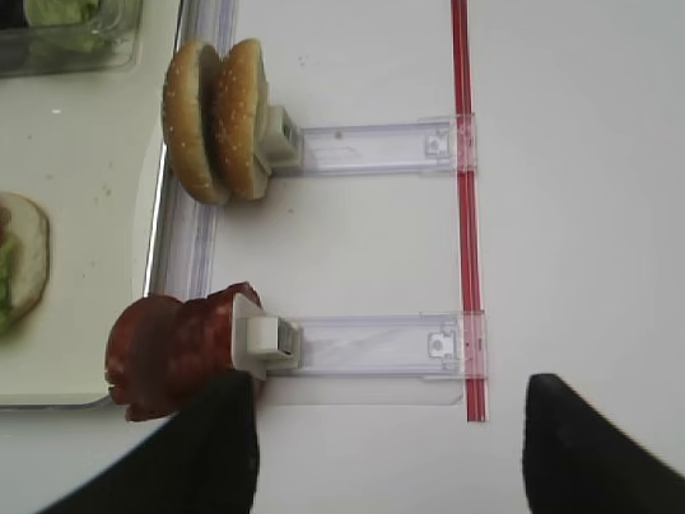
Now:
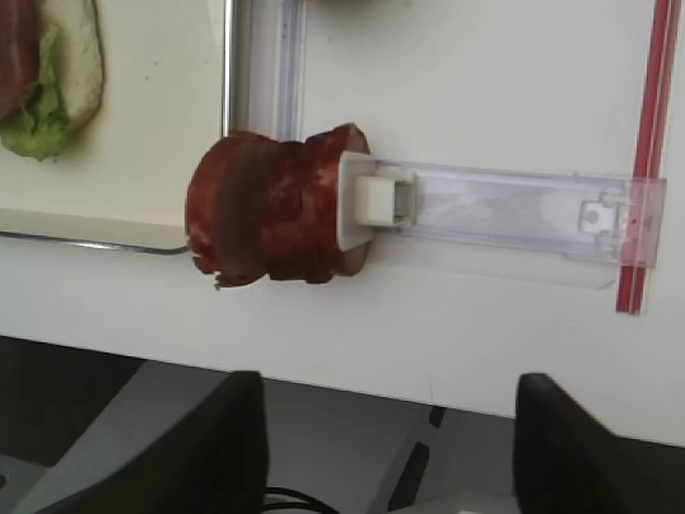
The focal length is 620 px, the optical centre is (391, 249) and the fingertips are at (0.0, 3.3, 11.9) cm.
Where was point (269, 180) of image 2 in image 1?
[178, 323]
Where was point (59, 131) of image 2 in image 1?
[2, 317]
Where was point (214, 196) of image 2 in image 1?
[131, 333]
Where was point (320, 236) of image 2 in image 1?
[217, 357]
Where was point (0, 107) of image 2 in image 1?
out of view
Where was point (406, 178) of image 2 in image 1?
[292, 325]
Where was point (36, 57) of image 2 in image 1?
out of view
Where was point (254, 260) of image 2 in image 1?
[162, 395]
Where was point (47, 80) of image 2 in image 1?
[0, 276]
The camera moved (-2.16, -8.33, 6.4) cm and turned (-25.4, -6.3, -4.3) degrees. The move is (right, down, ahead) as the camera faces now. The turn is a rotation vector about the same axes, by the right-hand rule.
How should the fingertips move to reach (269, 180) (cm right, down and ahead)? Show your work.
In image 1: (178, 323)
Lens distortion: small
With the camera's turn undone = (178, 323) rotated by (25.4, 6.3, 4.3) degrees = (249, 28)
Disparity in y = 28 − 180 = -152 px
Pixels from centre = 28 − 249 = -221 px
Depth = (focal length × move down − pixels from centre × move ahead) ÷ disparity = (620 × (-8.33) − (-221) × 6.4) ÷ (-152) = (-5164.6 − (-1414.4)) ÷ (-152) = -3750.2 ÷ (-152) = 24.7 cm
Right of the camera = (x − centre x) × depth ÷ focal length = (269 − 391) × 24.7 ÷ 620 = -4.9 cm
Down from the camera = (y − centre y) × depth ÷ focal length = (180 − 249) × 24.7 ÷ 620 = -2.7 cm
Offset = (right, down, depth) − fingertips = (-4.9, -2.7, 24.7) − (0.0, 3.3, 11.9) = (-4.9, -6.0, 12.8) cm
Between the fingers? no
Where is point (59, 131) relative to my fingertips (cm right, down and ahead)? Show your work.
In image 1: (2, 317)
Lens distortion: small
With the camera's turn undone = (2, 317) rotated by (25.4, 6.3, 4.3) degrees = (78, 10)
Disparity in y = 10 − 131 = -121 px
Pixels from centre = 10 − 249 = -239 px
Depth = (focal length × move down − pixels from centre × move ahead) ÷ disparity = (620 × (-8.33) − (-239) × 6.4) ÷ (-121) = (-5164.6 − (-1529.6)) ÷ (-121) = -3635 ÷ (-121) = 30.0 cm
Right of the camera ≈ -15.9 cm
Down from the camera ≈ -5.6 cm
Offset = (right, down, depth) − fingertips = (-15.9, -5.6, 30.0) − (0.0, 3.3, 11.9) = (-15.9, -8.9, 18.1) cm
Between the fingers? no
